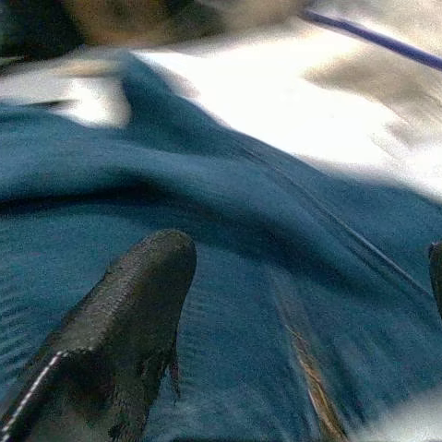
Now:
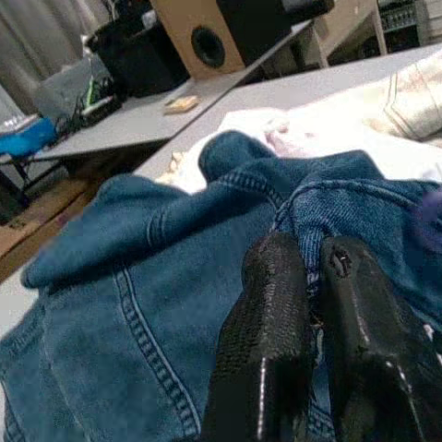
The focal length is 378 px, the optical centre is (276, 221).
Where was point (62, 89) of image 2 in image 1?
out of view
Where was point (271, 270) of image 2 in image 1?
on the gripper
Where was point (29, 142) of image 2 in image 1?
out of view
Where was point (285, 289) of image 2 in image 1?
on the gripper
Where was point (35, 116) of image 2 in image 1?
out of view
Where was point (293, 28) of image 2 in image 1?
out of view
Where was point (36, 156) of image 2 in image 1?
out of view
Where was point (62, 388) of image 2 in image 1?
out of view
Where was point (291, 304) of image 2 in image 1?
on the gripper
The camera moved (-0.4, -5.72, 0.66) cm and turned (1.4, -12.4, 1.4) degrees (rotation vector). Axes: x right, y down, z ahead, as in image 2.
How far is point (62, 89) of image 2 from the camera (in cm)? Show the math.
In image 1: out of view, so can't triangulate
Estimated depth ≈ 117.2 cm
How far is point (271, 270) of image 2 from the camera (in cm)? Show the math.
In image 1: it moves with the camera, so can't triangulate
Estimated depth ≈ 7.4 cm
